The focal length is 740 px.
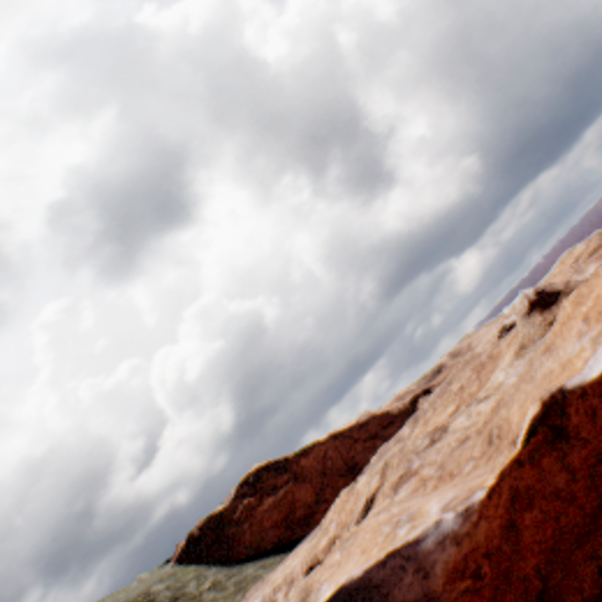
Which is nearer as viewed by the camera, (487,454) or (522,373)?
(487,454)

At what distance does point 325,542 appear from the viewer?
35.7 meters

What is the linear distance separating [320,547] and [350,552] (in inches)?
401

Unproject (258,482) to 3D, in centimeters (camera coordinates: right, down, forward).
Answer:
(-379, 1526, 7102)

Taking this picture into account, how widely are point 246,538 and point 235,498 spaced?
3.66 m

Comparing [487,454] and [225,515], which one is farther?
[225,515]

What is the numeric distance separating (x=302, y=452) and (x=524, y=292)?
30126mm

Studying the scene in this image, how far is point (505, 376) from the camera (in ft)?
123

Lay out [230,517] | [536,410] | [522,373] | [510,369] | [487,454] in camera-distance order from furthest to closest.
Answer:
[230,517], [510,369], [522,373], [487,454], [536,410]

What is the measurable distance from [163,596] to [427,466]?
3594cm

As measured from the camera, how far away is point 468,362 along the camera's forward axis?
56590 millimetres

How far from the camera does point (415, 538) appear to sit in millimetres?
23761

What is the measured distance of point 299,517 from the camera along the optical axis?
226ft

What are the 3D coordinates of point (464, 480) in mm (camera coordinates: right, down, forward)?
(5808, 5994, 28378)

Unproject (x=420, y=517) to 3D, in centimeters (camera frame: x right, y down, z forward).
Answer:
(369, 633, 2491)

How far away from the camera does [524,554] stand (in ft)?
77.3

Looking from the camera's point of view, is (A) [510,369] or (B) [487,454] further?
(A) [510,369]

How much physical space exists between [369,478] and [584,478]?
13.7 meters

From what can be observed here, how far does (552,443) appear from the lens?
956 inches

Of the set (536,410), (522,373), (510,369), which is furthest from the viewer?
(510,369)

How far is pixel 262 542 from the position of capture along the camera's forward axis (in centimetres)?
6819

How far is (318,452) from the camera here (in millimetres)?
70558

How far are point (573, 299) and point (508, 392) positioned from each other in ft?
15.9
